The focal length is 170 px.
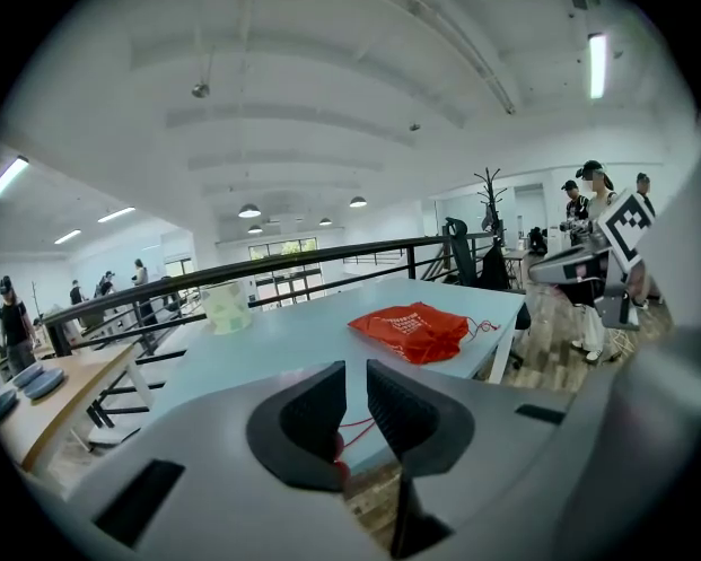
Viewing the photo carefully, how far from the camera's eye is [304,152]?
3503mm

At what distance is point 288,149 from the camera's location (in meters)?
3.240

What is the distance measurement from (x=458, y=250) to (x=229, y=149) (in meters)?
4.469

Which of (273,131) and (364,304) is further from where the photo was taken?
(273,131)

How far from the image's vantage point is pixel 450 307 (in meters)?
0.565

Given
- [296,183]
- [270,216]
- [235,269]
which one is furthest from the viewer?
[270,216]

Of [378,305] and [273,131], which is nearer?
[378,305]

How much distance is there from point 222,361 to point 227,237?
6449 mm

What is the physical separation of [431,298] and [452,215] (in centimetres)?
503.0

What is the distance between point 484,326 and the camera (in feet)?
1.295

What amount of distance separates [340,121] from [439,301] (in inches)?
152.26

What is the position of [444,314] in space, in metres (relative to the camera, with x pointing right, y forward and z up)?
(0.267, 0.447, -0.098)

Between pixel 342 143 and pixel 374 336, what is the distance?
4577 mm

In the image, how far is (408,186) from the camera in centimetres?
443.5

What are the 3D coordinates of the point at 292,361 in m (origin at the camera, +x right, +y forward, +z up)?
(-0.141, 0.385, -0.200)

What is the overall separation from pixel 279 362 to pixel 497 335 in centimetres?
55.2

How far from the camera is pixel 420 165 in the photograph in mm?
3846

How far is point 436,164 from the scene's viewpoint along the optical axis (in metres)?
3.526

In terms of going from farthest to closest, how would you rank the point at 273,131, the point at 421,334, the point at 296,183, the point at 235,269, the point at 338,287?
the point at 296,183 > the point at 273,131 > the point at 338,287 > the point at 235,269 > the point at 421,334

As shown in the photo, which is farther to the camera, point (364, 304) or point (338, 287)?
point (338, 287)

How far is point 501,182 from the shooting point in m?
2.748

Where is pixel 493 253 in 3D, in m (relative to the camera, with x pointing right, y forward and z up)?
(1.141, 1.110, 0.212)

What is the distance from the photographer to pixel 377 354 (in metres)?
0.378
